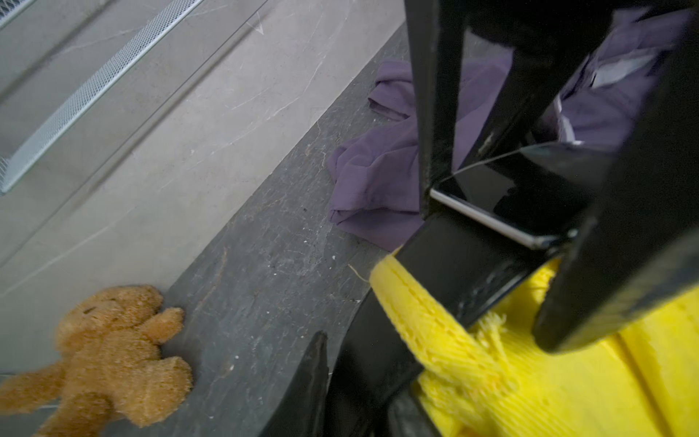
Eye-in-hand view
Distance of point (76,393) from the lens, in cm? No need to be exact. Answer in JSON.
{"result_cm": 35}
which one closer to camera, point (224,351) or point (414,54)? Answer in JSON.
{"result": "point (414,54)"}
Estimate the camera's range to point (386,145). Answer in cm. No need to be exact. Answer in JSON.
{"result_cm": 42}
